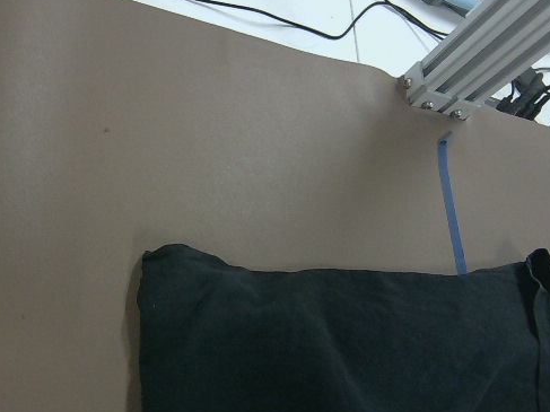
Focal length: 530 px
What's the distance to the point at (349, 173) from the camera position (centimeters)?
roughly 40.6 centimeters
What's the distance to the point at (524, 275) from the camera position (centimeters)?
roughly 43.6 centimeters
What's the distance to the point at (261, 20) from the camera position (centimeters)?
roughly 59.2 centimeters
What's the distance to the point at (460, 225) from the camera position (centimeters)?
roughly 43.9 centimeters
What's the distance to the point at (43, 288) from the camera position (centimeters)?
roughly 27.4 centimeters
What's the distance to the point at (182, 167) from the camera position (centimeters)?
roughly 34.3 centimeters
